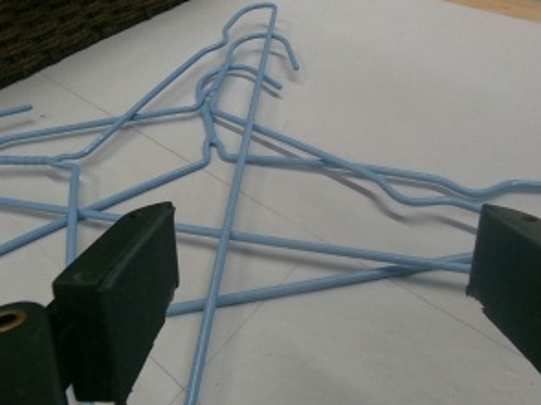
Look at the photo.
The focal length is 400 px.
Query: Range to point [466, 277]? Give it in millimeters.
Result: 180 millimeters.
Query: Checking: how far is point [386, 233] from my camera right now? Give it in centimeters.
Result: 20.1 centimeters.
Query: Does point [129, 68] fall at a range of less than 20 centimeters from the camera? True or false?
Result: False.
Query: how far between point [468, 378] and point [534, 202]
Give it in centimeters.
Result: 10.9 centimeters.
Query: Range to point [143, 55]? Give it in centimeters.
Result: 34.1 centimeters.
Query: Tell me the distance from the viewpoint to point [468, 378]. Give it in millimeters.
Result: 151 millimeters.
